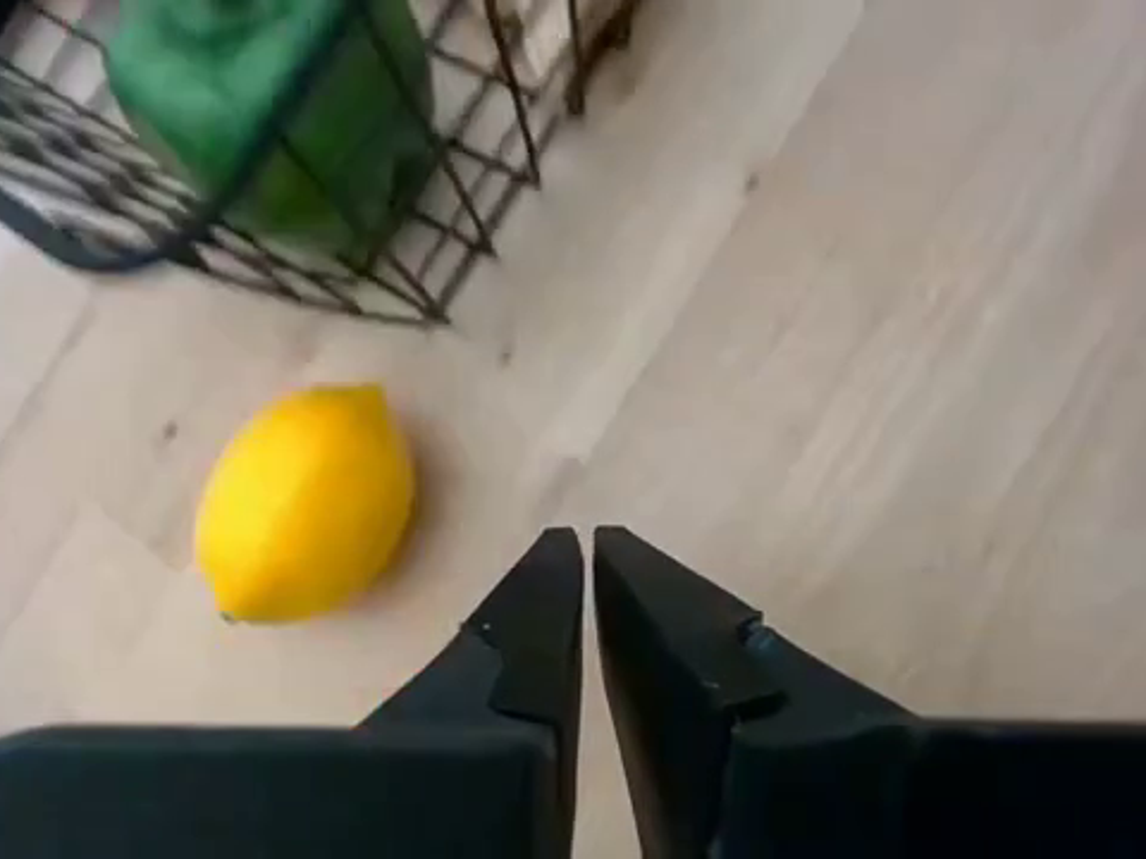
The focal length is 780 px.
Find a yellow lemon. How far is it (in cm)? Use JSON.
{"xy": [306, 502], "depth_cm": 18.8}
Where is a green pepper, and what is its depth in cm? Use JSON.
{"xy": [206, 56], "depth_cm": 17.8}
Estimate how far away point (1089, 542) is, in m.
0.18
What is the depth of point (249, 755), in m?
0.04
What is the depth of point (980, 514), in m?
0.19
